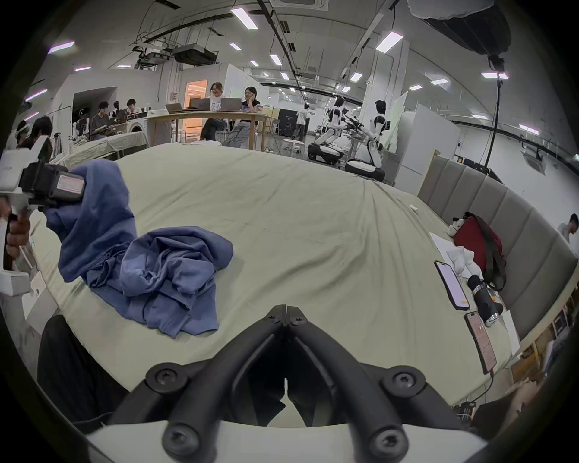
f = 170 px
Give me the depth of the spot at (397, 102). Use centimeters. 246.2 cm
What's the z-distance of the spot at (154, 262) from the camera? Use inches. 7.7 in
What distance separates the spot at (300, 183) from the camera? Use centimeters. 61.7 cm
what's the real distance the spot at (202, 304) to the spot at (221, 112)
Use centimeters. 199.0 cm
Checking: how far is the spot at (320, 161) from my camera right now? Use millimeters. 3482 mm
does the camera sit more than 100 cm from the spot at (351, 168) yes
